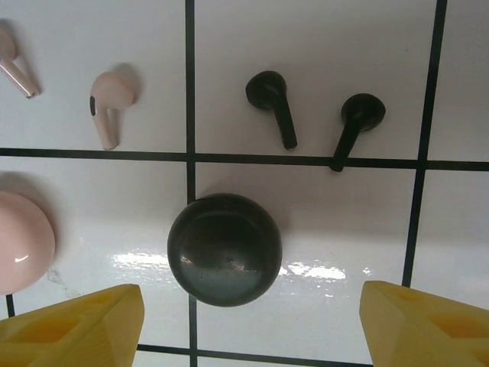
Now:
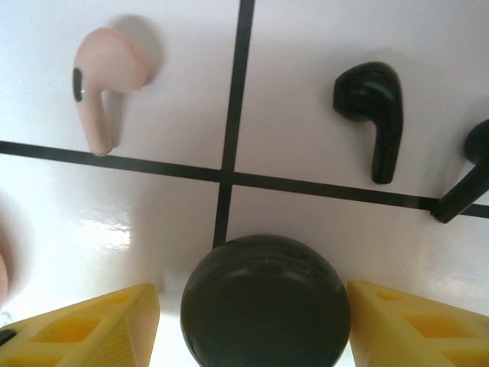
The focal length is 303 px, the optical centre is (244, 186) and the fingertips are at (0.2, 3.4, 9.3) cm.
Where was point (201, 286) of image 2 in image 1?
[179, 227]
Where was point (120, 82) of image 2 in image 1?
[117, 102]
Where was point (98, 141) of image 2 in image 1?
[108, 141]
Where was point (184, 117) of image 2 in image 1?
[159, 121]
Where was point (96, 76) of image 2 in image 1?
[103, 100]
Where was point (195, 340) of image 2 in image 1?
[176, 265]
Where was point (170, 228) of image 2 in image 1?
[158, 195]
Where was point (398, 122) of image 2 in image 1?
[285, 106]
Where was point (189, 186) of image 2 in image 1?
[167, 166]
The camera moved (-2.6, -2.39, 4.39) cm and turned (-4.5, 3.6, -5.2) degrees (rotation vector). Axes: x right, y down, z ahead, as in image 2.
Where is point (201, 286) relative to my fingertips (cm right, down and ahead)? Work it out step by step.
In image 1: (179, 227)
Lens distortion: small
Without the rotation = (179, 227) rotated by (4.5, -3.6, 5.2) degrees = (157, 196)
Disparity in y = 196 − 286 = -90 px
Pixels from centre = 196 − 186 = 10 px
Depth = (focal length × move down − pixels from centre × move ahead) ÷ disparity = (303 × (-2.39) − 10 × 4.39) ÷ (-90) = (-724.17 − 43.9) ÷ (-90) = -768.07 ÷ (-90) = 8.5 cm
Right of the camera = (x − centre x) × depth ÷ focal length = (201 − 244) × 8.5 ÷ 303 = -1.2 cm
Down from the camera = (y − centre y) × depth ÷ focal length = (286 − 186) × 8.5 ÷ 303 = 2.8 cm
From the fingertips = (right, down, depth) − fingertips = (-1.2, 2.8, 8.5) − (0.2, 3.4, 9.3) = (-1.4, -0.6, -0.8) cm
Would closing now pinch that exact spot? yes
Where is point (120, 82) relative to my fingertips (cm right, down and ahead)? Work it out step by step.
In image 1: (117, 102)
Lens distortion: small
Without the rotation = (117, 102) rotated by (4.5, -3.6, 5.2) degrees = (100, 60)
Disparity in y = 60 − 82 = -22 px
Pixels from centre = 60 − 186 = -126 px
Depth = (focal length × move down − pixels from centre × move ahead) ÷ disparity = (303 × (-2.39) − (-126) × 4.39) ÷ (-22) = (-724.17 − (-553.14)) ÷ (-22) = -171.03 ÷ (-22) = 7.8 cm
Right of the camera = (x − centre x) × depth ÷ focal length = (120 − 244) × 7.8 ÷ 303 = -3.2 cm
Down from the camera = (y − centre y) × depth ÷ focal length = (82 − 186) × 7.8 ÷ 303 = -2.7 cm
From the fingertips = (right, down, depth) − fingertips = (-3.2, -2.7, 7.8) − (0.2, 3.4, 9.3) = (-3.4, -6.1, -1.5) cm
Would closing now pinch that exact spot? no
